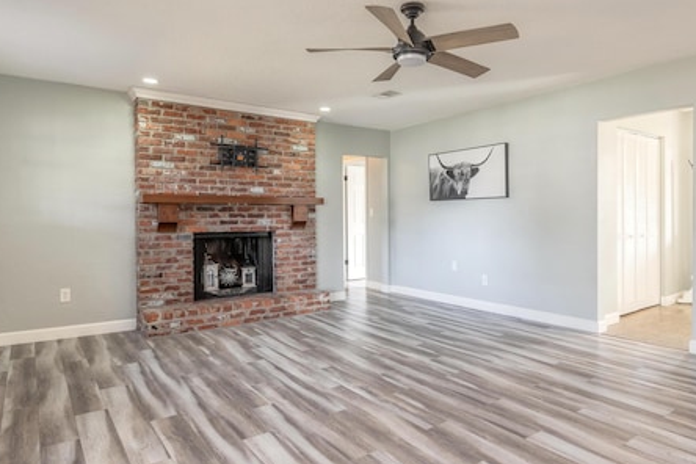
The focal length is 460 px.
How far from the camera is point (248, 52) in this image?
3548 millimetres

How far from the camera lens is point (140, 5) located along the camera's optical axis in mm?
2818

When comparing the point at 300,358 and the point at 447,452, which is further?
the point at 300,358

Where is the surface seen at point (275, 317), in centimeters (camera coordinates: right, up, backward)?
(-79, -94, -519)

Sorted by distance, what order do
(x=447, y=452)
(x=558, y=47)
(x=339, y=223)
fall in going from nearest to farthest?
(x=447, y=452) < (x=558, y=47) < (x=339, y=223)

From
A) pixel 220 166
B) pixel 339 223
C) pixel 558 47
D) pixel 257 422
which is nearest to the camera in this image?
pixel 257 422

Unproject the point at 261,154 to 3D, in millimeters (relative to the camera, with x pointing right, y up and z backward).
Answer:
(-1006, 922, -5434)

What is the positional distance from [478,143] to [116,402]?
14.5 feet

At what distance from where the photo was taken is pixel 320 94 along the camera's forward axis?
4742 millimetres

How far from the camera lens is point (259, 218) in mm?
5462

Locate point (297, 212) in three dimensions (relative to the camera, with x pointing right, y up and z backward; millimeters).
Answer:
(-600, 246, -5588)

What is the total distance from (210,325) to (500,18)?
12.6 ft

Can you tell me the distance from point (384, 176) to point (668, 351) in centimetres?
425

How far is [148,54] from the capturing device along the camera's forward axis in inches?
144

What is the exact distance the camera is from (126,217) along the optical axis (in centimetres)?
487

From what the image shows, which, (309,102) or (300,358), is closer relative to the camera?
(300,358)

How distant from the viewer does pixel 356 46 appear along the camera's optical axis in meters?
3.37

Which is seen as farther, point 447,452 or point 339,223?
point 339,223

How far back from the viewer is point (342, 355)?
12.5 ft

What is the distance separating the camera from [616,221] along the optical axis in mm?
4517

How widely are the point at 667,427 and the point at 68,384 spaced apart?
3749 mm

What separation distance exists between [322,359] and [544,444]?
1.87 meters

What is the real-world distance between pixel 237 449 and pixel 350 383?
1.00 metres
